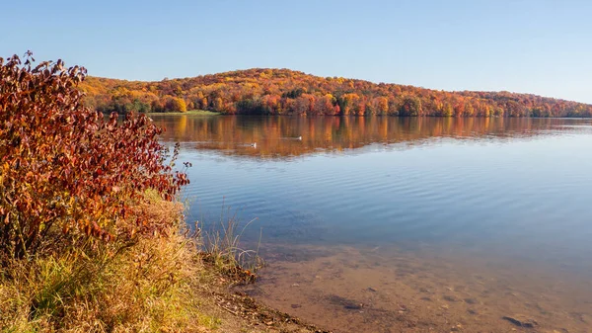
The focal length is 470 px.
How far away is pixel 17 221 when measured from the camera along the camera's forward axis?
5777 millimetres

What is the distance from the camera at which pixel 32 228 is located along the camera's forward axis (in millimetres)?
5820

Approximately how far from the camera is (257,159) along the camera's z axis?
2736 centimetres

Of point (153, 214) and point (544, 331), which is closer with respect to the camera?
point (544, 331)

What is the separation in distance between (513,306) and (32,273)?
759cm

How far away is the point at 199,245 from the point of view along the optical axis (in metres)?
10.7

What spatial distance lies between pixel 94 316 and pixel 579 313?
25.2 feet

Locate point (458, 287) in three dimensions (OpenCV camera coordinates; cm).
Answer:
(313, 232, 906)

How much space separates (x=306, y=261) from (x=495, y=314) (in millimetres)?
3990

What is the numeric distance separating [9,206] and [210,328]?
2874 millimetres

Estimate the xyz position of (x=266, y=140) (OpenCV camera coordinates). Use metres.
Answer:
(-2.55, -2.25, 41.19)

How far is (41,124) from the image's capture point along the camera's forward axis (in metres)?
5.34

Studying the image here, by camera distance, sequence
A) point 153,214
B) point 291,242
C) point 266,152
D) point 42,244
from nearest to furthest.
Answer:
point 42,244, point 153,214, point 291,242, point 266,152

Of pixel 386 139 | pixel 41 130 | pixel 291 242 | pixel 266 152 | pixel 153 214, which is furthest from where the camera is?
pixel 386 139

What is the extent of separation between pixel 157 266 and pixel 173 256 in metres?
0.70

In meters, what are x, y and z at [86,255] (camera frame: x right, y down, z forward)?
(-2.81, 1.19, 6.29)

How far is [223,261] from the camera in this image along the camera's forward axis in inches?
381

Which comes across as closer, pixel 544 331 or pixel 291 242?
pixel 544 331

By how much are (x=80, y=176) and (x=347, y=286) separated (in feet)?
17.8

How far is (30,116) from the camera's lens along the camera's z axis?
525 centimetres

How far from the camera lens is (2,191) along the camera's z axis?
5461 mm

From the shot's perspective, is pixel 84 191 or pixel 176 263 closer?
pixel 84 191

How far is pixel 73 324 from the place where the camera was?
5316 mm
